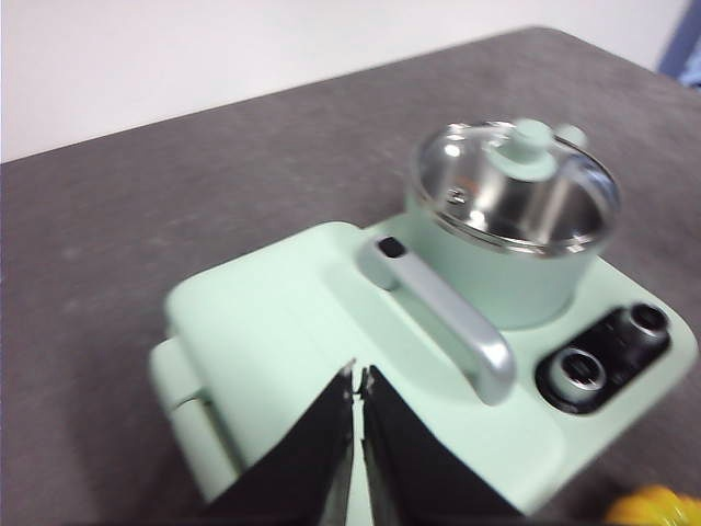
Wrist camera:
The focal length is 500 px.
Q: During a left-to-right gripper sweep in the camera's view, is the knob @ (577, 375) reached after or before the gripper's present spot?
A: after
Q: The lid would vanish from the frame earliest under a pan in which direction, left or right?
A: left
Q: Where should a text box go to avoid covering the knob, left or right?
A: left
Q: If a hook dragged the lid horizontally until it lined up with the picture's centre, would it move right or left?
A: left
